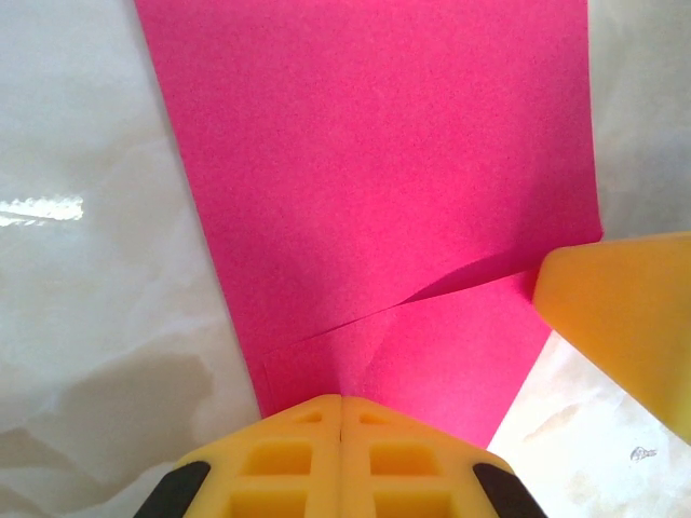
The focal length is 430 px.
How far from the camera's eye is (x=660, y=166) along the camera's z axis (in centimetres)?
11.6

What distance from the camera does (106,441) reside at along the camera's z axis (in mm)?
79

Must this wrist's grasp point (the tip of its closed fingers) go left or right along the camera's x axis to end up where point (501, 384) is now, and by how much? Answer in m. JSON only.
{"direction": "right", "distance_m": 0.042}

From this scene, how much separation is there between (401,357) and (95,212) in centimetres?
6.8

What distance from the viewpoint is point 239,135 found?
75 millimetres

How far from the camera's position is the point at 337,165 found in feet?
0.27

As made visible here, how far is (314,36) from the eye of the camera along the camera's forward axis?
76 mm

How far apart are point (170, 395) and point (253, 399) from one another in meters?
0.02

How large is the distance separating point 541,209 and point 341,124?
5.6 cm

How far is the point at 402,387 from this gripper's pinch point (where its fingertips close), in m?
0.02

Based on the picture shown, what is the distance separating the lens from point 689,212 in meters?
0.12

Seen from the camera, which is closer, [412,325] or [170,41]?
[170,41]

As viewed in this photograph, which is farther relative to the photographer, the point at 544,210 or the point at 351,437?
the point at 544,210

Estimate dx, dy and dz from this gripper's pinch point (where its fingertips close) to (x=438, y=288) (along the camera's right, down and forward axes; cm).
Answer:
(2.2, -2.8, 0.3)

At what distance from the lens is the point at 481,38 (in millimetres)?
88

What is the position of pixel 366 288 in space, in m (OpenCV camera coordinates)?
(0.006, 0.005, 0.090)

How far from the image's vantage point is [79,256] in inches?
2.77

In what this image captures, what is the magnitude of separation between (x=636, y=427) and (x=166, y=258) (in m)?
0.15

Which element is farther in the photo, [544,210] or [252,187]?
[544,210]

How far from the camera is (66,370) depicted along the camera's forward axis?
0.07 meters

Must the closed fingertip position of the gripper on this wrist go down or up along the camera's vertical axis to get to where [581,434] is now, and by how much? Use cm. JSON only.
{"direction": "down", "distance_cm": 1.8}

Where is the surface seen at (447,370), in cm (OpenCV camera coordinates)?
(2.6, 2.6, 10.3)

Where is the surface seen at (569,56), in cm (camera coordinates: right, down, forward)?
(5.3, -4.8, 9.7)

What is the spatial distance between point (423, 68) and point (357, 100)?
16mm

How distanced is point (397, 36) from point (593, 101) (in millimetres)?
56
